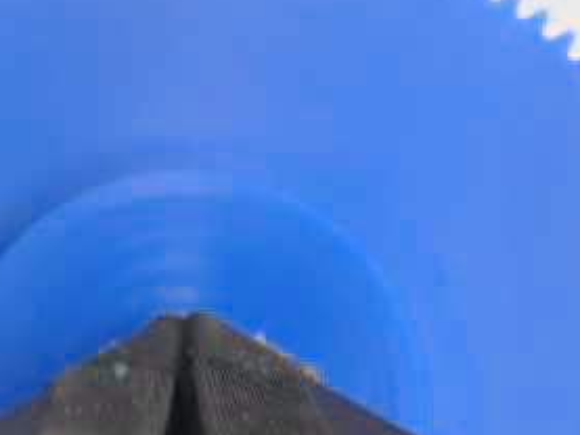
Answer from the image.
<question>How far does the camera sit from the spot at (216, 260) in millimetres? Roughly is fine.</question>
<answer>160 mm</answer>
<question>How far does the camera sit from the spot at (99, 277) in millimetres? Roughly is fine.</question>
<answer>158 mm</answer>
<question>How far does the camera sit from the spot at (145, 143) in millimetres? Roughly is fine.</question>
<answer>164 mm</answer>
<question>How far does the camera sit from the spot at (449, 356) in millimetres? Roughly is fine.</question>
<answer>163 mm</answer>
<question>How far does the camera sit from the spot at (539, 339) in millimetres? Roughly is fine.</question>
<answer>165 mm</answer>
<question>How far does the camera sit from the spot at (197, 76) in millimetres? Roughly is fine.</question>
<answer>166 mm</answer>
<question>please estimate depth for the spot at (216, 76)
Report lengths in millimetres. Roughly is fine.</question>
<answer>166 mm</answer>
